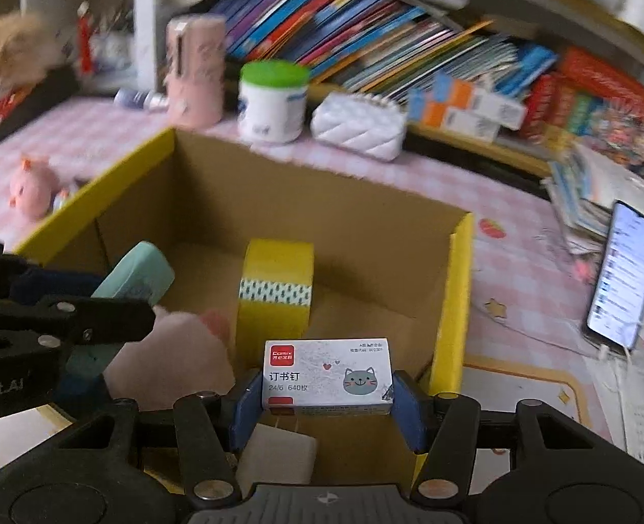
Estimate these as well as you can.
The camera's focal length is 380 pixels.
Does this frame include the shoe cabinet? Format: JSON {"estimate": false}
